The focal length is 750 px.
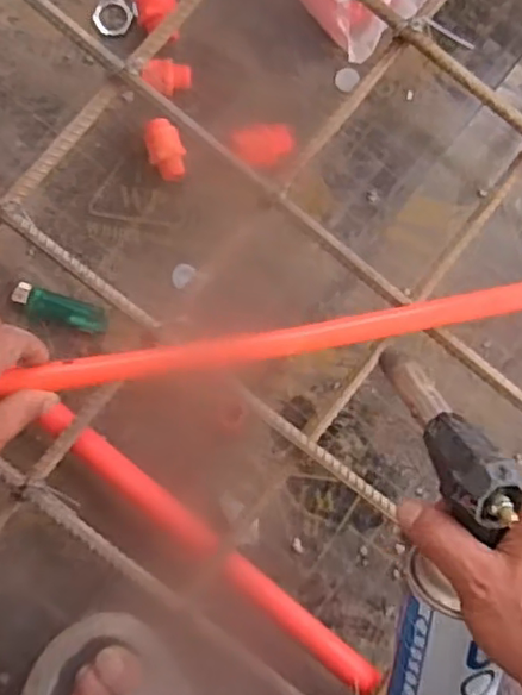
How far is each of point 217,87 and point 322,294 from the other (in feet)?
0.676

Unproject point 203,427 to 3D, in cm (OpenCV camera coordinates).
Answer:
(-4.9, 6.7, 63.6)

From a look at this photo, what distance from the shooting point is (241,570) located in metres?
0.594

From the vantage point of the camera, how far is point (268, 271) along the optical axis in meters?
0.628

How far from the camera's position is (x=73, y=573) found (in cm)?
62.6

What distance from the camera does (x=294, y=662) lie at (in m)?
0.598

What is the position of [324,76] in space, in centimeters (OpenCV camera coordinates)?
(5.6, -23.9, 65.1)

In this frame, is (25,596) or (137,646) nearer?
(137,646)

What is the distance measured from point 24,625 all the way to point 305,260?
1.260 ft

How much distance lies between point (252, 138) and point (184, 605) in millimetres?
376

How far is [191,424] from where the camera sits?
2.093 ft

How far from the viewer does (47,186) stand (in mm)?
617

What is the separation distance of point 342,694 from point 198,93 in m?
0.511

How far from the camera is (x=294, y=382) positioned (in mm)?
651

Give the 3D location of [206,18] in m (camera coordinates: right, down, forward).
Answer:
(-0.048, -0.290, 0.645)

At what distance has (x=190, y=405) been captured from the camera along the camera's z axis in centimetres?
63.8

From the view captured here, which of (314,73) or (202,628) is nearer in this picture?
(202,628)

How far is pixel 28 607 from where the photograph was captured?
24.92 inches

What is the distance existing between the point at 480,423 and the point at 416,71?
31.9 centimetres

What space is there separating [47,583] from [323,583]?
0.232m

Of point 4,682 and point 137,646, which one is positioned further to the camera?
point 4,682
